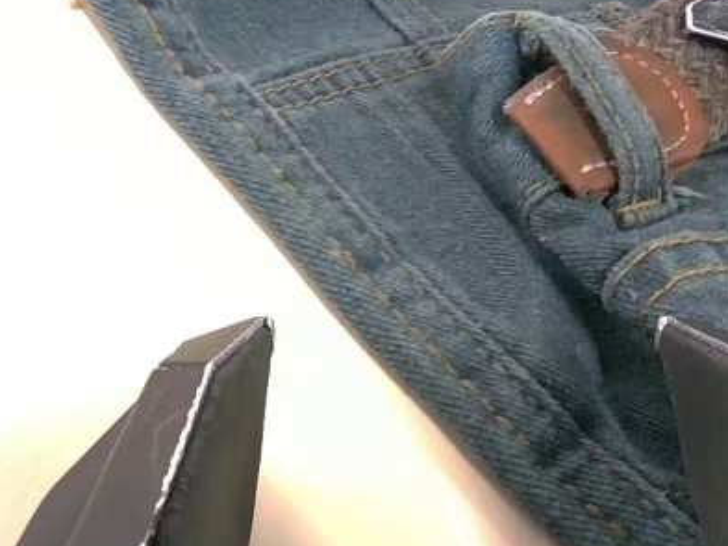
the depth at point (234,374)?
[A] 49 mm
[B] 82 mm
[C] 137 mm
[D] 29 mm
[B]

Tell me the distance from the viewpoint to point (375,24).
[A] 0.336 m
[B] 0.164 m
[B]

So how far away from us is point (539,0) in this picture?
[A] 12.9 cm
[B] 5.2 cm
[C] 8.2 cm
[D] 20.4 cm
[D]

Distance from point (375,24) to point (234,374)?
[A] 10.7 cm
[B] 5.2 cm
[A]

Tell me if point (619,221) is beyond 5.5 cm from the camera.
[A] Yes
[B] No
[A]

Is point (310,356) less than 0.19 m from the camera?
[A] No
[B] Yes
[B]

